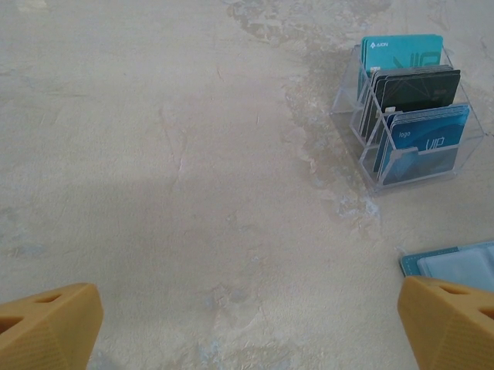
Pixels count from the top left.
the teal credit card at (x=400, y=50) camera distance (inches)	10.5
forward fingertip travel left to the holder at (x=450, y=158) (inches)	7.6
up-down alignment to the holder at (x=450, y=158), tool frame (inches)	down 1.2
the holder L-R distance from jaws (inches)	right 7.5
